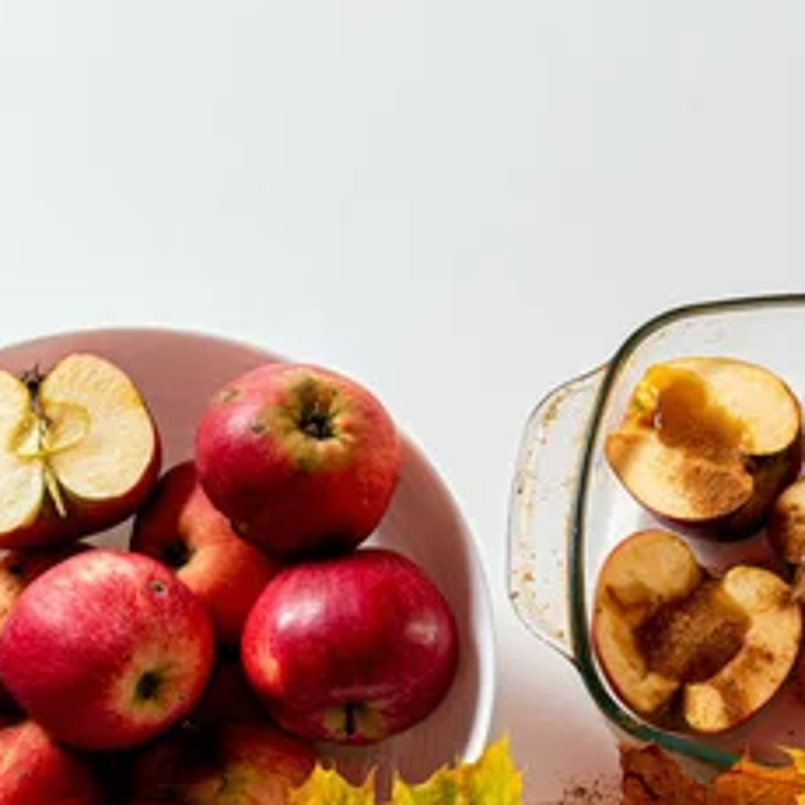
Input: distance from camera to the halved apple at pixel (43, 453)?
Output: approx. 78.4 cm
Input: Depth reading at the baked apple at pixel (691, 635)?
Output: approx. 81.6 cm
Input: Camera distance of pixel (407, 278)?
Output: approx. 91.1 cm
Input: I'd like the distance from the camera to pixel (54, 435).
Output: approx. 78.7 cm
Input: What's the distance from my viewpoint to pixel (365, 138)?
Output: approx. 92.9 cm
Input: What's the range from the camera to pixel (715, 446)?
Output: approx. 83.8 cm
